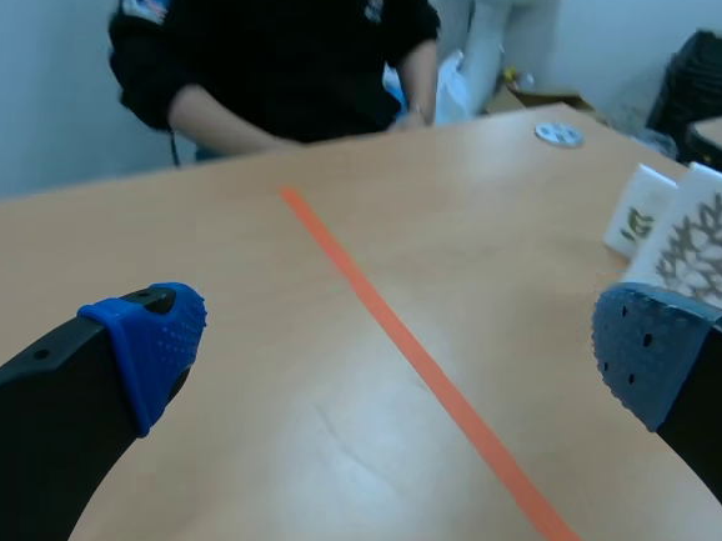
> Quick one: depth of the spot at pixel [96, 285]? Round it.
44 centimetres
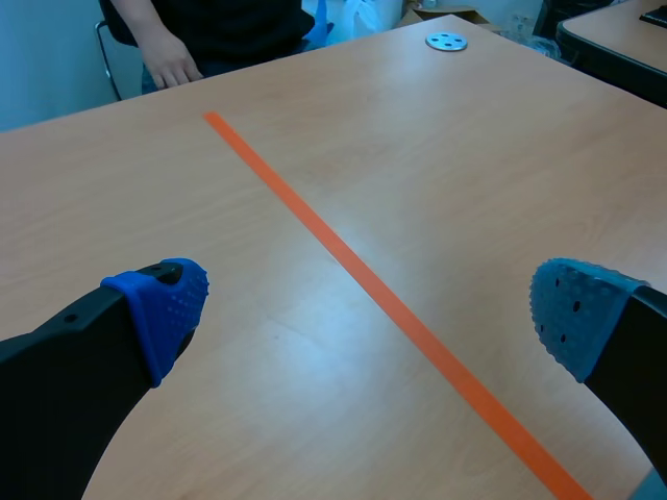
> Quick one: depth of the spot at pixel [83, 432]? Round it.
7 centimetres
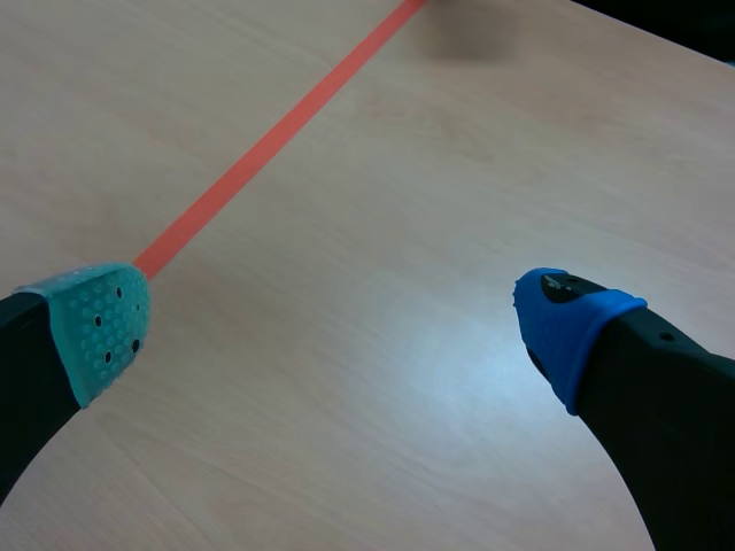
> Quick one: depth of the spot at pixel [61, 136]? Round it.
36 centimetres
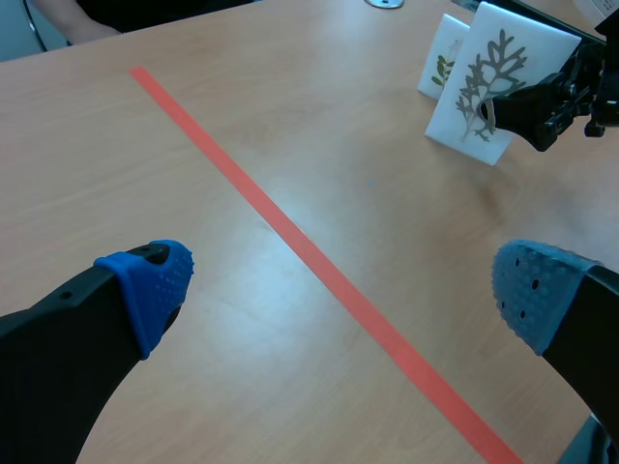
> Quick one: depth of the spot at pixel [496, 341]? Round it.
31 centimetres
